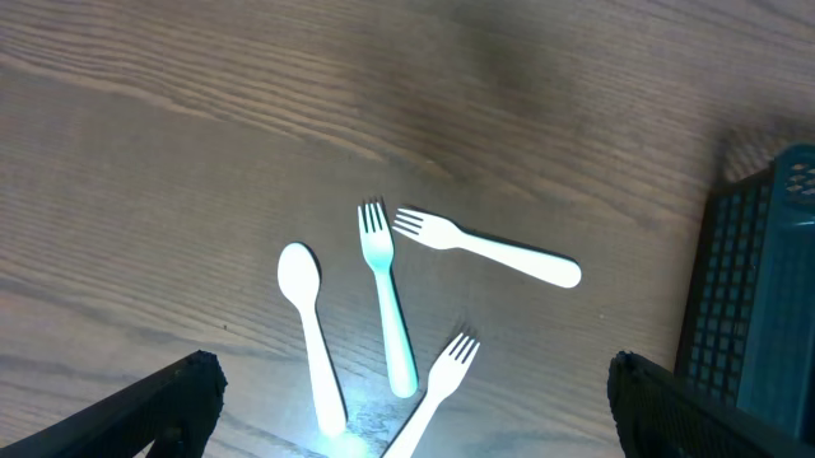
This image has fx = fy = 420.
* **up-down alignment to the handle at [403, 375], tool frame (inches; count down as positive):** 7.2
* **axial distance tip to the white fork at [431, 229] (inches):** 9.6
* **the handle at [403, 375] camera depth (inches):** 13.2
* **jaw tips to the spoon at [298, 274] forward along the approach axis (inches):** 8.9
* **side shift to align with the spoon at [298, 274] (inches; positive means right):** -3.7
